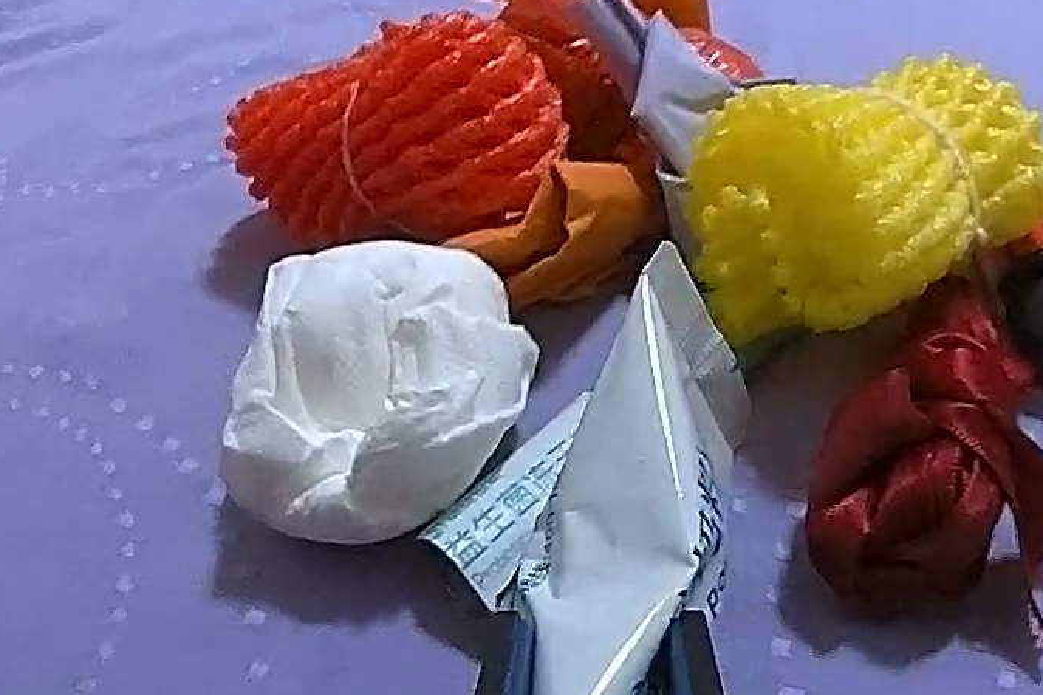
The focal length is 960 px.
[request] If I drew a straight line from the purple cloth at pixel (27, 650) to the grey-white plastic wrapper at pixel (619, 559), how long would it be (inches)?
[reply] 4.3 inches
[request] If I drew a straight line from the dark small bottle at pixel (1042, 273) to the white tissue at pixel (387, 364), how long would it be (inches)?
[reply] 5.2 inches
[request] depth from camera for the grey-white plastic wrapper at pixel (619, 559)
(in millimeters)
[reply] 123 millimeters
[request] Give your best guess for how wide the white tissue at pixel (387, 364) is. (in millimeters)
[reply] 45 millimeters
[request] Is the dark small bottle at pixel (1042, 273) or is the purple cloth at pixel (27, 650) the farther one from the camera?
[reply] the dark small bottle
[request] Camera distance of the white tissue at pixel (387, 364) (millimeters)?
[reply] 146 millimeters
